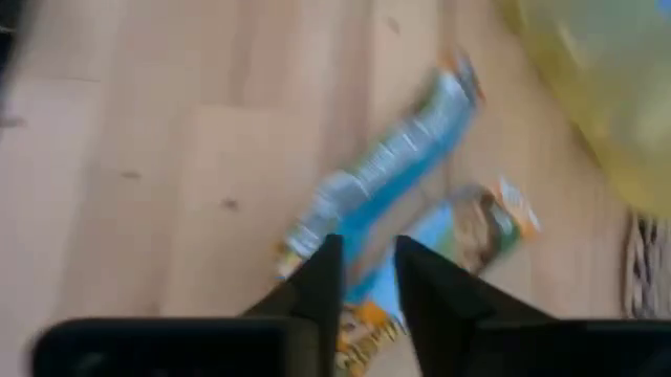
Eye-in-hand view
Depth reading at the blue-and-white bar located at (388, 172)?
It's about 17.2 centimetres away.
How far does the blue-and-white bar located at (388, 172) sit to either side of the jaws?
1.5 centimetres right, more or less.
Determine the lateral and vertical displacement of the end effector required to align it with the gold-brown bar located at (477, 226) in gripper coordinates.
Move 6.7 centimetres right and 2.9 centimetres down.
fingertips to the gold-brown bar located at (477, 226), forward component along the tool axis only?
About 7.3 centimetres along the axis.
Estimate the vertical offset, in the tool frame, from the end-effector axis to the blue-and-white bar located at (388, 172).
0.4 centimetres up in the tool frame.
